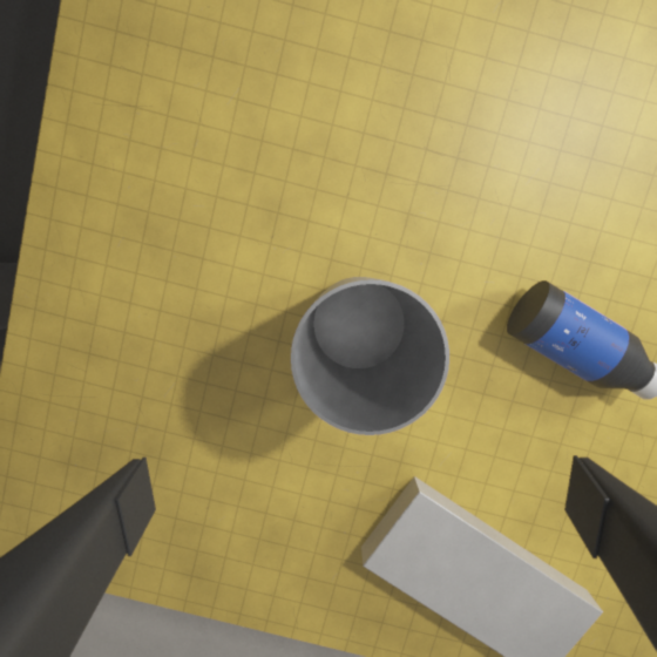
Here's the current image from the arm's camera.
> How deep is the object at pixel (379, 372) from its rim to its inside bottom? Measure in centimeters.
15
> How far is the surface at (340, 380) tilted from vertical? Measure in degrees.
2
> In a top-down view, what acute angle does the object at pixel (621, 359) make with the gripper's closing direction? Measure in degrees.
32
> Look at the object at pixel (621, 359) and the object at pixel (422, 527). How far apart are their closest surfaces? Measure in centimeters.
15
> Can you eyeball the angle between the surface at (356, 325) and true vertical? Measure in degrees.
90
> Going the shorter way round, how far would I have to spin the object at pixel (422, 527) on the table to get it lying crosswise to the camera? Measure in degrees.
34
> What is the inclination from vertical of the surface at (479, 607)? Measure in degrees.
90
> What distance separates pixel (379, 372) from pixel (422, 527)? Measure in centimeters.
14
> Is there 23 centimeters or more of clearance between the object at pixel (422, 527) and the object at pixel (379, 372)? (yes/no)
No.
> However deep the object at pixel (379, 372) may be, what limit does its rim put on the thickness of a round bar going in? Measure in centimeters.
9
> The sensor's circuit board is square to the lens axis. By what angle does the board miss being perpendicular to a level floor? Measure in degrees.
81
